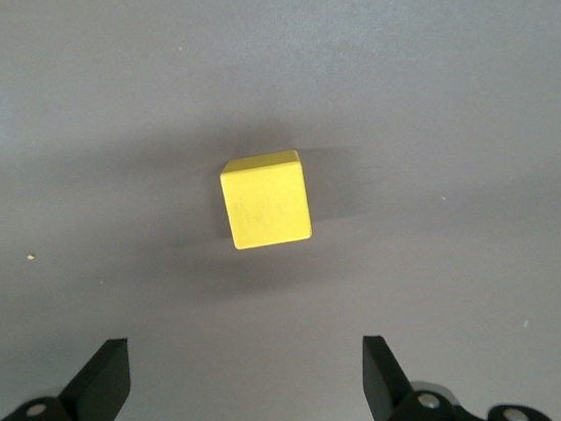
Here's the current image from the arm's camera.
<question>I'm trying to figure out if point (193,360) or point (399,382) is closer to the camera. Which?</question>
<answer>point (399,382)</answer>
<question>What depth would a depth sensor at the camera report for point (322,353)? In centimeters, please. Roughly is fine. Leave out the unit.</question>
<answer>33</answer>
<question>What distance is point (232,100) from the camera at? In centimeters, please. Roughly is fine. Leave out the unit.</question>
<answer>27</answer>
<question>Looking at this photo, would you say point (373,385) is nearer to the camera than point (51,75)?</question>
<answer>yes</answer>
